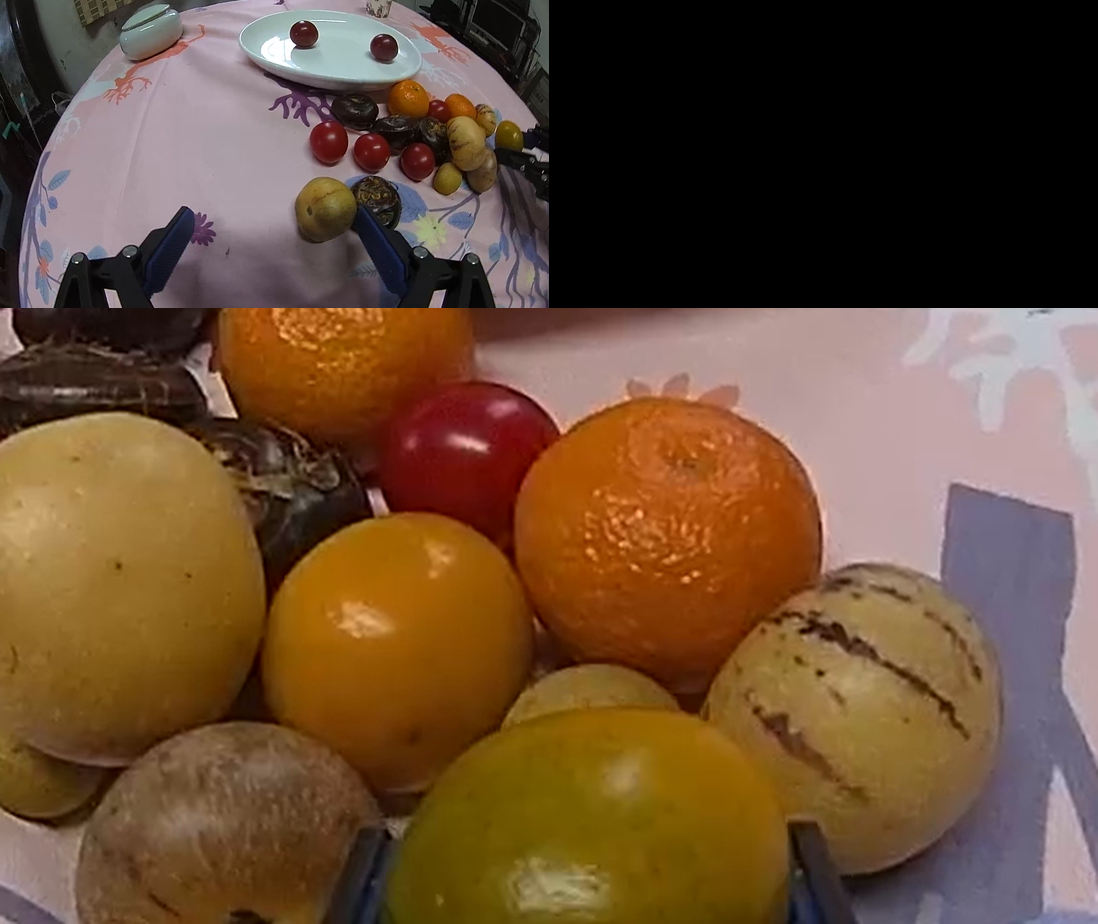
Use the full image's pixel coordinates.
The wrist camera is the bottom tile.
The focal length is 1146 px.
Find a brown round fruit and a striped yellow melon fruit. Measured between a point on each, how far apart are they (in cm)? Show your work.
Brown round fruit: pixel (226, 894), depth ≈ 12.1 cm
Striped yellow melon fruit: pixel (857, 715), depth ≈ 13.1 cm
Gap in the image plane ≈ 7.5 cm
Depth gap = 13.1 - 12.1 = 1.0 cm
Total distance = √(gap in the image plane² + depth gap²) = √(7.5² + 1.0²) = 7.6 cm
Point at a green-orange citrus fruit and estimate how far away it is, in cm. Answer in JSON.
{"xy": [587, 912], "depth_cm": 9.5}
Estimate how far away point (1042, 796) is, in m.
0.159
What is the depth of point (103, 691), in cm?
12.9
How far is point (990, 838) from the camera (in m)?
0.156
